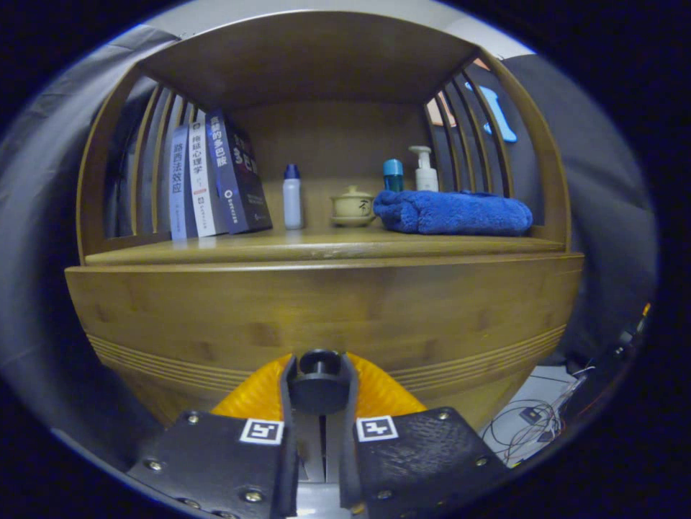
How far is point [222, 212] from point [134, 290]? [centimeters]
approx. 26 cm

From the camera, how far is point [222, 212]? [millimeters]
approx. 346 mm

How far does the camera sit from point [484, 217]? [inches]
approx. 8 in

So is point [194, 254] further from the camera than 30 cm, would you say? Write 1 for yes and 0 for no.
0

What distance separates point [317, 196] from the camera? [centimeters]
approx. 49 cm

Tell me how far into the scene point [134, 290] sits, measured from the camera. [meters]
approx. 0.12 m

